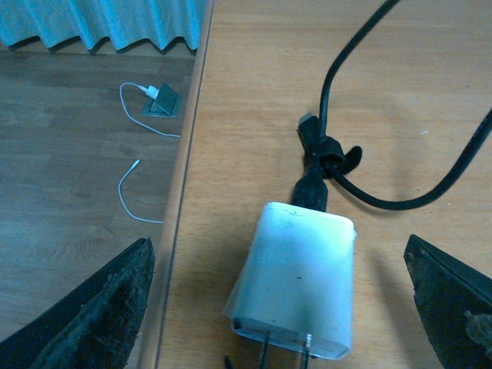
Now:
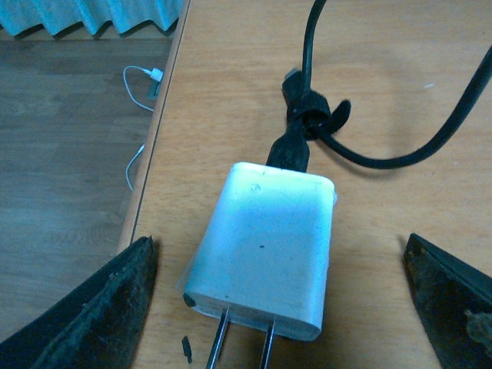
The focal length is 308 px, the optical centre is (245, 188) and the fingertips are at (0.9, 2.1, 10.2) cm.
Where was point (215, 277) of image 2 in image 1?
[262, 303]
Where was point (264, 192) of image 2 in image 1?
[297, 230]
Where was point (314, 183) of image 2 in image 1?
[338, 222]
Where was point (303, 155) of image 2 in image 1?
[323, 195]
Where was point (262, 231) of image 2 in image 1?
[298, 264]
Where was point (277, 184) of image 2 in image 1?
[307, 223]
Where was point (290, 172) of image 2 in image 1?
[317, 212]
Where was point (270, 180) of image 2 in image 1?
[301, 219]
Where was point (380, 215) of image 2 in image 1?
[388, 249]
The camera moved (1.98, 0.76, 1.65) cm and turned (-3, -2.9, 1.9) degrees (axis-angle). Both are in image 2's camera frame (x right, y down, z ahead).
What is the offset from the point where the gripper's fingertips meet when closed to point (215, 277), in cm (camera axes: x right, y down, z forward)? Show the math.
In image 1: (262, 303)
Lens distortion: small
Without the rotation = (262, 303) rotated by (3, 2.9, -1.9) degrees = (281, 285)
Disparity in x = 281 - 215 = 66 px
Pixels from centre = 281 - 245 = 36 px
Depth = (focal length * move right - pixels from centre * move ahead) / disparity = (308 * 1.98 - 36 * 1.65) / 66 = (609.84 - 59.4) / 66 = 550.44 / 66 = 8.3 cm
Right of the camera = (x - centre x) * depth / focal length = (215 - 245) * 8.3 / 308 = -0.8 cm
Down from the camera = (y - centre y) * depth / focal length = (277 - 188) * 8.3 / 308 = 2.4 cm
Offset = (right, down, depth) - fingertips = (-0.8, 2.4, 8.3) - (0.9, 2.1, 10.2) = (-1.7, 0.3, -1.9) cm
Between the fingers? yes
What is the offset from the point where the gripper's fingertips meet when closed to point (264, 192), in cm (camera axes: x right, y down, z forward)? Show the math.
In image 1: (297, 230)
Lens distortion: small
Without the rotation = (297, 230) rotated by (3, 2.9, -1.9) degrees = (314, 212)
Disparity in x = 314 - 264 = 50 px
Pixels from centre = 314 - 245 = 69 px
Depth = (focal length * move right - pixels from centre * move ahead) / disparity = (308 * 1.98 - 69 * 1.65) / 50 = (609.84 - 113.85) / 50 = 495.99 / 50 = 9.9 cm
Right of the camera = (x - centre x) * depth / focal length = (264 - 245) * 9.9 / 308 = 0.6 cm
Down from the camera = (y - centre y) * depth / focal length = (192 - 188) * 9.9 / 308 = 0.1 cm
Offset = (right, down, depth) - fingertips = (0.6, 0.1, 9.9) - (0.9, 2.1, 10.2) = (-0.3, -2.0, -0.3) cm
Between the fingers? no
